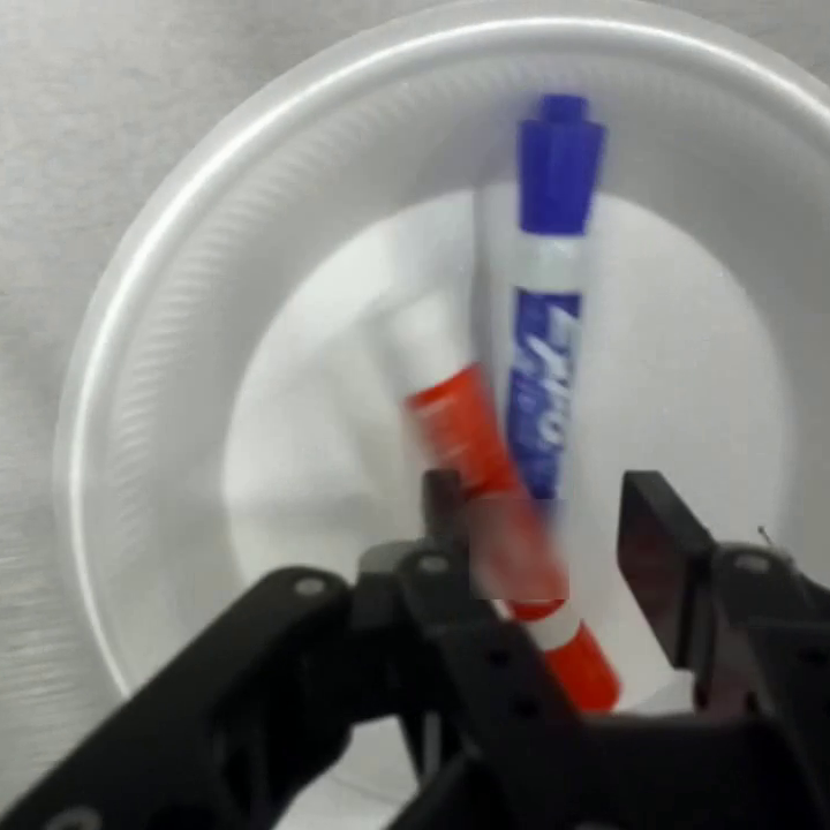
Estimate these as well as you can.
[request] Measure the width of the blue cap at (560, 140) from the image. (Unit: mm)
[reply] 16 mm
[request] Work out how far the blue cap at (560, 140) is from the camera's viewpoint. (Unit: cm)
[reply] 17.1 cm
